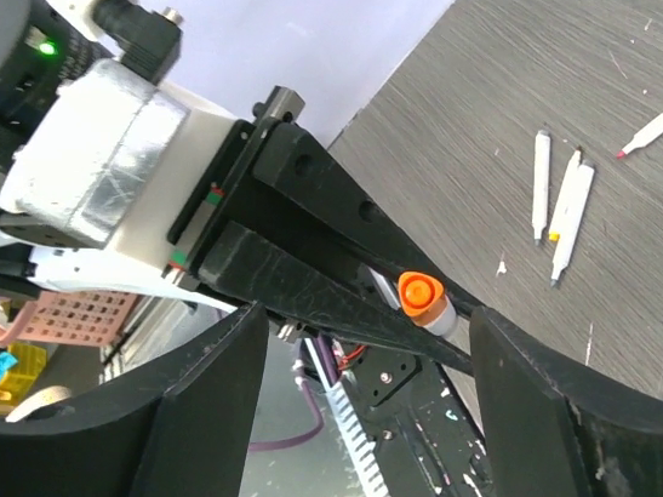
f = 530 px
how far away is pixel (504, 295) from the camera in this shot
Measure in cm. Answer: 44.8 centimetres
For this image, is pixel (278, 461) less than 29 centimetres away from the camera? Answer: no
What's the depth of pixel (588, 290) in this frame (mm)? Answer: 397 millimetres
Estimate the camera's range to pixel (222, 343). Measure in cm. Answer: 11.2 centimetres
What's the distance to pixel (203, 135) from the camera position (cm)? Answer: 17.7 centimetres
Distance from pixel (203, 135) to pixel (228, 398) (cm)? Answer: 9.8 centimetres
